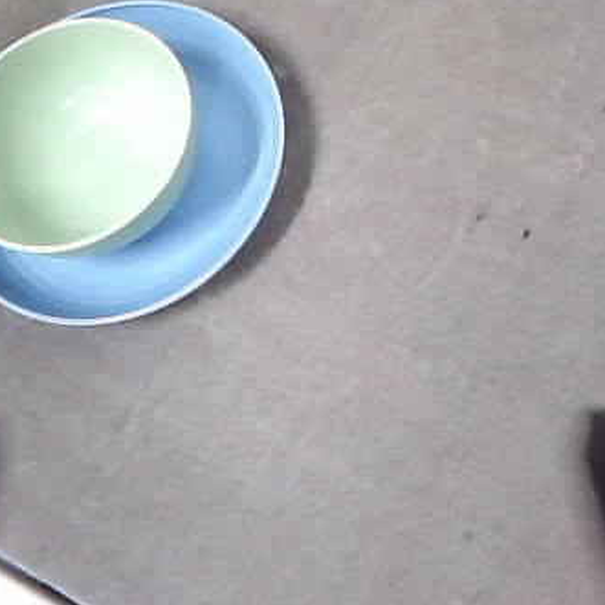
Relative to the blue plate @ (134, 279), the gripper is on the right.
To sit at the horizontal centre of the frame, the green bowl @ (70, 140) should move right.
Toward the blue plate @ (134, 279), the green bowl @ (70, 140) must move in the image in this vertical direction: down.
